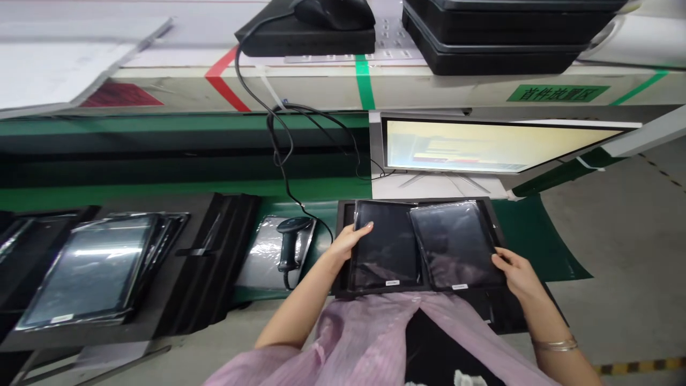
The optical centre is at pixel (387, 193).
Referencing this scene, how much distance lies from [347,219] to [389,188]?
0.682 feet

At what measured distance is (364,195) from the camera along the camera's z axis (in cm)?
59.8

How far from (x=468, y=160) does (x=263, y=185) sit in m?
0.644

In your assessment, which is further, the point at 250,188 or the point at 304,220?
the point at 250,188

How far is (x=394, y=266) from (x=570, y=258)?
566 millimetres

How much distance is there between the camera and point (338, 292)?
1.280 feet

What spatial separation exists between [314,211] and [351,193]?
15.4cm

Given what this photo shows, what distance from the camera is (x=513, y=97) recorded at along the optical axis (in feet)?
0.726

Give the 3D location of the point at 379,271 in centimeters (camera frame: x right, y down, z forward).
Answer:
(-2.5, 30.6, 50.3)

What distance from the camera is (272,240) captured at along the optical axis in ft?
1.668

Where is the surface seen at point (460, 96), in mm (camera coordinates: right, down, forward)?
(93, -163, 218)

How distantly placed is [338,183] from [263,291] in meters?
0.443

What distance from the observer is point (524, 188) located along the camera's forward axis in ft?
1.785

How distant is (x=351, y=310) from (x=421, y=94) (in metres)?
0.450

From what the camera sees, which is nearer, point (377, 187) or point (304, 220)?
point (304, 220)

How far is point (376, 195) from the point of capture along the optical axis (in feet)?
1.940

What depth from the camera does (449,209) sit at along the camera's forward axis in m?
0.407

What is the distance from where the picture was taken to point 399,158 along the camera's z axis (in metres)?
0.482

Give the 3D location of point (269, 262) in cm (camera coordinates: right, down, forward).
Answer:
(-33.1, 25.6, 47.7)

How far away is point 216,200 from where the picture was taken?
46.7cm
